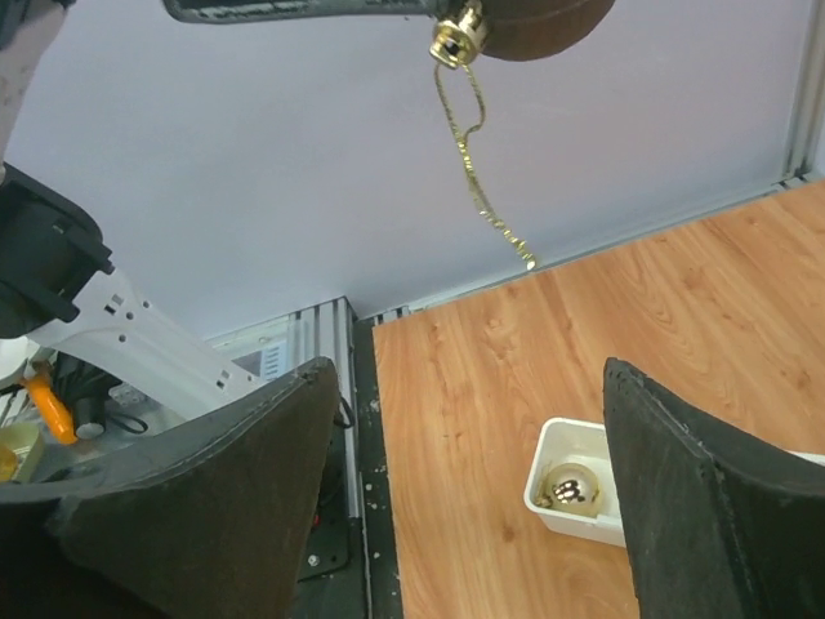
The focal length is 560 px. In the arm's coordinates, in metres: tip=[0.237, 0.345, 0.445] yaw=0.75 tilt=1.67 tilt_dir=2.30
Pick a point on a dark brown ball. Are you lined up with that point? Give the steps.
Dark brown ball: pixel (536, 26)
Where the gripper would land if it went straight down: below the picture
Gap right in the picture ~ 0.032 m
Gap up in the picture ~ 0.026 m
Picture right, in the arm's axes = (cos(yaw), sin(yaw)) = (cos(0.75), sin(0.75)) = (0.732, 0.682)
Picture up, in the arm's axes = (-sin(yaw), cos(yaw)) = (-0.682, 0.732)
Move = gap right * picture right + gap up * picture up = 0.032 * (0.732, 0.682) + 0.026 * (-0.682, 0.732) = (0.006, 0.041) m
Goal = tip + move = (0.237, 0.345) + (0.006, 0.041) = (0.243, 0.386) m
Distance to move = sqrt(0.006**2 + 0.041**2) = 0.041 m
Lined up (within 0.02 m)? 0.041 >= 0.02, so no
